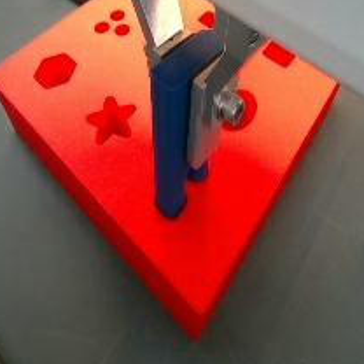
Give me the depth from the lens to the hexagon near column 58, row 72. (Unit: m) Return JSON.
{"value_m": 0.242}
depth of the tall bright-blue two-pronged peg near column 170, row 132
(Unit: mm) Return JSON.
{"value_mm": 123}
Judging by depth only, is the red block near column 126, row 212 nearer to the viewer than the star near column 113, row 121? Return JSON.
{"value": true}
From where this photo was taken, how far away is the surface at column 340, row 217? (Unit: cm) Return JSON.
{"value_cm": 22.7}
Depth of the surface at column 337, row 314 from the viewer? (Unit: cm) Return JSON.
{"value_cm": 19.2}
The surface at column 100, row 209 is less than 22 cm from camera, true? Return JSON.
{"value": true}
